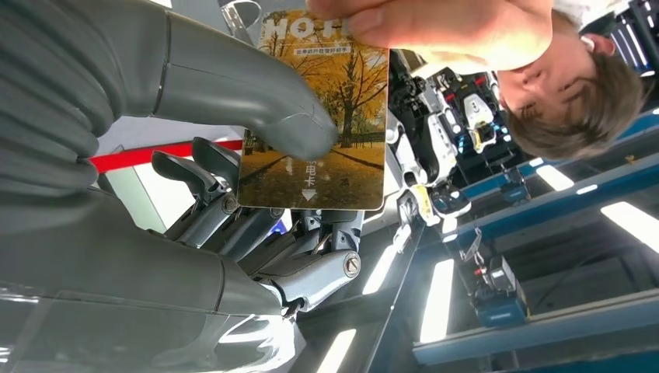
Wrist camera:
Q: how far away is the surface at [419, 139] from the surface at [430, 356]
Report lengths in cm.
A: 157.2 centimeters
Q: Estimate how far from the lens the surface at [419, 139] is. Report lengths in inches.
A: 72.1 inches
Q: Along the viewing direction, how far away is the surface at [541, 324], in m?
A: 1.985 meters
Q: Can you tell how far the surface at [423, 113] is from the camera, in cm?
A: 196.3 centimeters
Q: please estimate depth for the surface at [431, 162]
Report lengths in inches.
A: 71.1 inches
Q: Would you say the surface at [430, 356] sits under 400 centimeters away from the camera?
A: yes
